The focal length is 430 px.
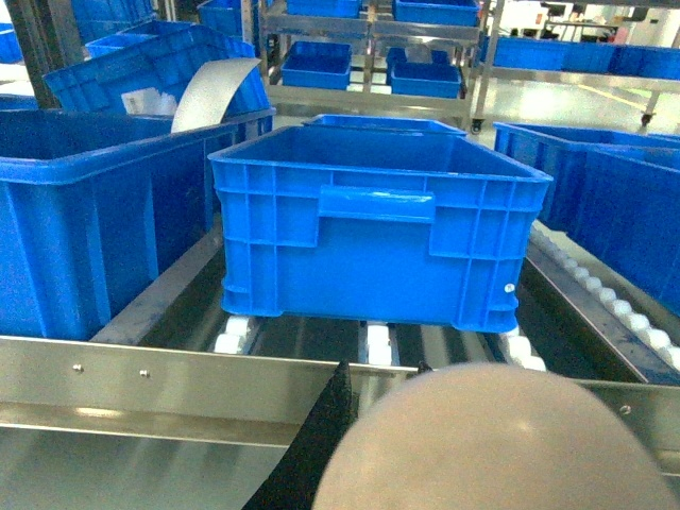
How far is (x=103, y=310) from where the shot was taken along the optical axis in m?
0.390

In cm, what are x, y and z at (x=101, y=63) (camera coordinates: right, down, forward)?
(-45.5, -36.8, 77.1)

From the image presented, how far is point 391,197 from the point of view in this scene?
1.230 feet

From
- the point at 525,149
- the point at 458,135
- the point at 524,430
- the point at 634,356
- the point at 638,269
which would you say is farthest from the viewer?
the point at 525,149

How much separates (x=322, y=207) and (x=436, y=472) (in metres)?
0.324

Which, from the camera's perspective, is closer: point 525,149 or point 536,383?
point 536,383

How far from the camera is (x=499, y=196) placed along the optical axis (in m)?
0.385

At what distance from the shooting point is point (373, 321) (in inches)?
18.00

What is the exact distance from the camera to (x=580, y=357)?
0.457m

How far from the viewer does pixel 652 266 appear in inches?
22.95

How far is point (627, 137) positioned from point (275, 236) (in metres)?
1.045

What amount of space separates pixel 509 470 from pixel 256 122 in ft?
3.085

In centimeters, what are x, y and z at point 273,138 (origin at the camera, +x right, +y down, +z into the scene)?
(-11.3, -18.5, 62.6)

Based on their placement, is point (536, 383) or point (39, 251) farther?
point (39, 251)

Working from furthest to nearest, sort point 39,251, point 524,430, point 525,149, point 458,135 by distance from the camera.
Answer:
1. point 525,149
2. point 458,135
3. point 39,251
4. point 524,430

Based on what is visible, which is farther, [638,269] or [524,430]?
[638,269]

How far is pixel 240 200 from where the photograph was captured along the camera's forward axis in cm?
39.7

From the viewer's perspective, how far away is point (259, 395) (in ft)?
1.204

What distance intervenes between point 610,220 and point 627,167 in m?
0.089

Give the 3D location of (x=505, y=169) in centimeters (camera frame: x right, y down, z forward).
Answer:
(17.5, -10.8, 48.3)

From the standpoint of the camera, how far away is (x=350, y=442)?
0.078 meters

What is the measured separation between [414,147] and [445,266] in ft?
1.410

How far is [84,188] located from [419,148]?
0.581 m
